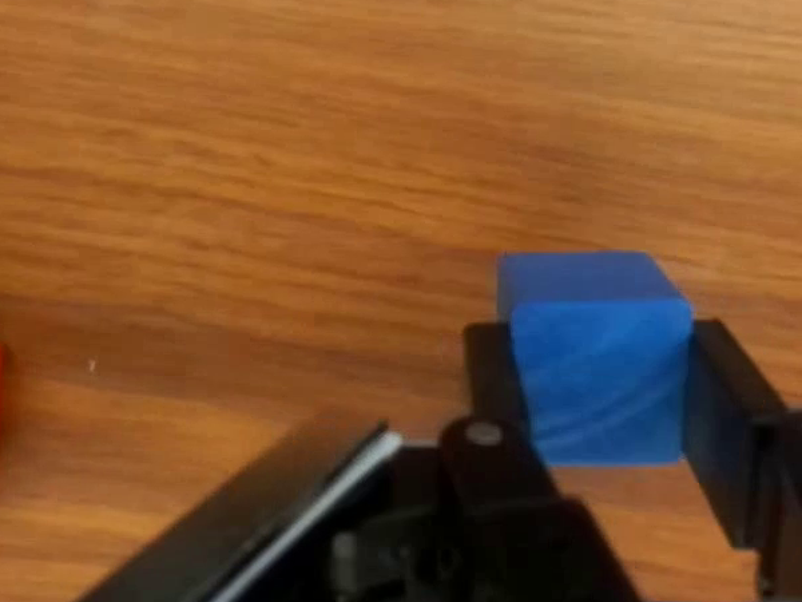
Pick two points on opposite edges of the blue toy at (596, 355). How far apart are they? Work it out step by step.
Physical size ≈ 4.1 cm
Edges: (594, 253), (600, 466)
Size in the image = √((600 − 594)² + (466 − 253)²) = 213 px
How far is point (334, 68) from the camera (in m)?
0.208
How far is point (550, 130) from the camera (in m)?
0.212
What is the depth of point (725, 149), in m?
0.214
